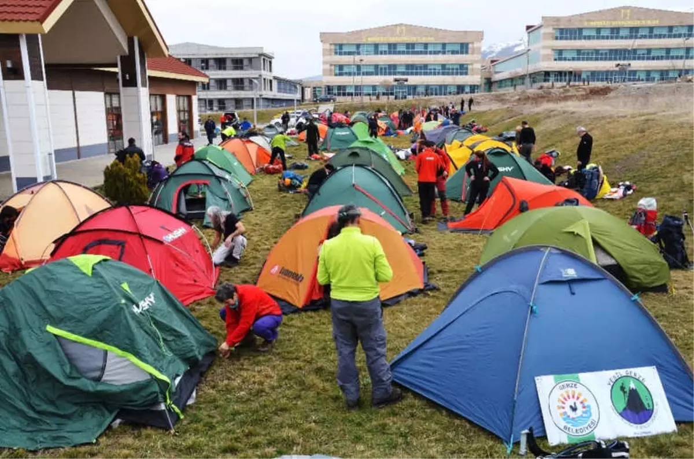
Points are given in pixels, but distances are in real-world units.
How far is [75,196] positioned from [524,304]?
27.8 ft

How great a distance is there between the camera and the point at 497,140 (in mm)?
19781

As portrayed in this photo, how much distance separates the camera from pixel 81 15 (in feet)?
54.0

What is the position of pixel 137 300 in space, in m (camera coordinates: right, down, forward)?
(-2.08, 0.70, 5.39)

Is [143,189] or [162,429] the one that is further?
[143,189]

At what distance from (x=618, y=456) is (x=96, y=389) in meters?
4.16

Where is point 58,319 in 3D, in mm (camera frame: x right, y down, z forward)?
(-2644, 823, 4961)

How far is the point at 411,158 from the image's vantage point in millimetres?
22922

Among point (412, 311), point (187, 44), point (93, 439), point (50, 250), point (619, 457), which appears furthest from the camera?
point (187, 44)

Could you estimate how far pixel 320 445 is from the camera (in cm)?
468

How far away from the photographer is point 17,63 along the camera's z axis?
1248 centimetres

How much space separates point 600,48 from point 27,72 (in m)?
80.4

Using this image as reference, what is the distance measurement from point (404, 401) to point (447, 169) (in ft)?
28.9

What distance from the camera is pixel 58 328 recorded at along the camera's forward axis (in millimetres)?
4914

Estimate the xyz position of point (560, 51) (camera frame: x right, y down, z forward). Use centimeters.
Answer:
(3020, -2520, 7681)

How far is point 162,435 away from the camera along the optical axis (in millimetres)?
4844

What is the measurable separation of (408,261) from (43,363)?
16.7 feet

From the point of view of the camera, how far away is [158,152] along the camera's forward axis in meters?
25.8

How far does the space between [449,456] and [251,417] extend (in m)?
1.88

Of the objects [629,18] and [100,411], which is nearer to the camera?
[100,411]

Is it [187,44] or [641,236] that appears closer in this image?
[641,236]

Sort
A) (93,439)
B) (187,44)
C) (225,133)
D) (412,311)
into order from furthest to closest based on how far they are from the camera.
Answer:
1. (187,44)
2. (225,133)
3. (412,311)
4. (93,439)

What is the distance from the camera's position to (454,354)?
517cm
